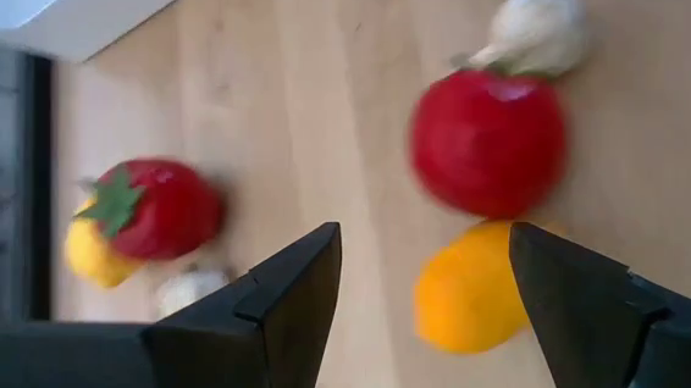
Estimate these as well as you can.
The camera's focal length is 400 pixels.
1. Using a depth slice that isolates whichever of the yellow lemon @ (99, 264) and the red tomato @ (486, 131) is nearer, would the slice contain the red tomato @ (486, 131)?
yes
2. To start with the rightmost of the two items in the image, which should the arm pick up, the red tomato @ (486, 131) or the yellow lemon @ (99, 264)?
the red tomato
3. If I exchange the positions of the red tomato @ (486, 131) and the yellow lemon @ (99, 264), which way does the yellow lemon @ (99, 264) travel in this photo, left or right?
right
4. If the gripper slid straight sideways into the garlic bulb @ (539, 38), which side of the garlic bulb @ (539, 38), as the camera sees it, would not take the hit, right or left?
right
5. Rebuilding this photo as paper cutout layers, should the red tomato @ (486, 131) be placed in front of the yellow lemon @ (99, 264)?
yes
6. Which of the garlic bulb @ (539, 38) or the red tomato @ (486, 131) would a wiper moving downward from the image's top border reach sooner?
the garlic bulb
